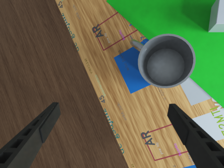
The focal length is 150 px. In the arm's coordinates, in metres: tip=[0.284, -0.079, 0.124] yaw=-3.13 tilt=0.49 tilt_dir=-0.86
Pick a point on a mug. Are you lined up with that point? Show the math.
Mug: pixel (165, 60)
Spot straight below the gripper: (144, 90)
Offset right in the picture ≈ 0.045 m
Offset up in the picture ≈ 0.068 m
Picture right, in the arm's axes = (cos(yaw), sin(yaw)) = (cos(-3.13), sin(-3.13)) = (-1.000, -0.012)
Picture up, in the arm's axes = (-sin(yaw), cos(yaw)) = (0.012, -1.000)
Move = offset right × picture right + offset up × picture up = 0.045 × (-1.000, -0.012) + 0.068 × (0.012, -1.000) = (-0.044, -0.069) m
Goal = tip + move = (0.284, -0.079) + (-0.044, -0.069) = (0.240, -0.148) m
Length of the move = √((-0.044)² + (-0.069)²) = 0.082 m
Lined up (within 0.02 m)? 0.082 ≥ 0.02, so no
